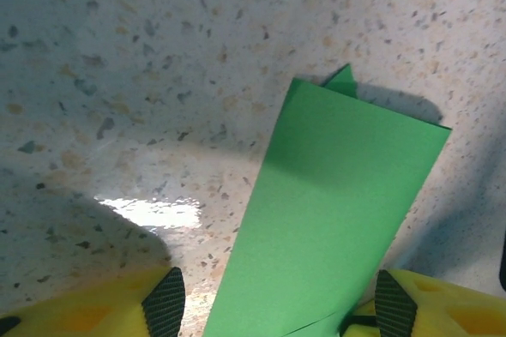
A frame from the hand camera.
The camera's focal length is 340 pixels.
> Is the gripper pointing at the folded green paper plane at (330, 231) tightly enough, meaning within 1 centimetre? Yes or no?
No.
> how far is the folded green paper plane at (330, 231) in front of gripper along the direction its pointing
4.0 centimetres in the pointing direction.
